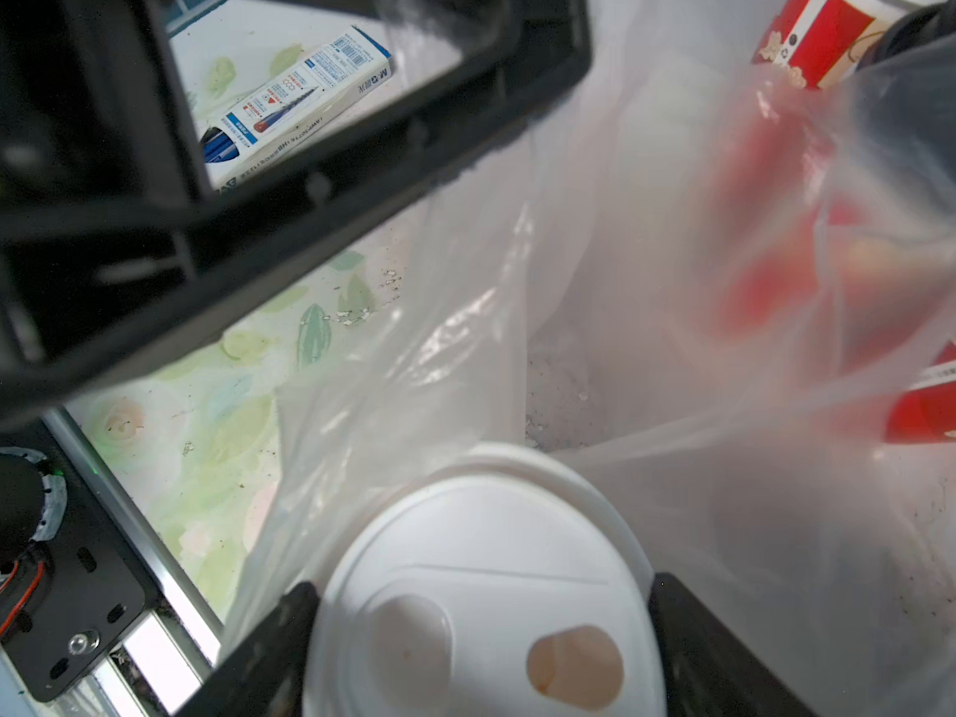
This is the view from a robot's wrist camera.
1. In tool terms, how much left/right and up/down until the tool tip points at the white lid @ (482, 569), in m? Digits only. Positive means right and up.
[0.001, 0.019]
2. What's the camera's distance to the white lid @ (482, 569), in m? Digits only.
0.079
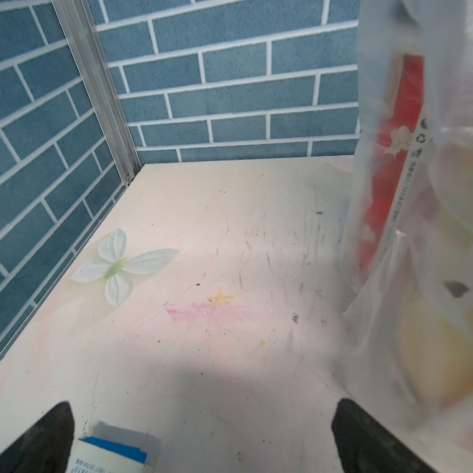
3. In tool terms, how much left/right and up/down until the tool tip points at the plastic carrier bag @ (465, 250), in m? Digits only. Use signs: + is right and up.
[0.082, 0.052]
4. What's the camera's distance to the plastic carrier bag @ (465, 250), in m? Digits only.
0.083
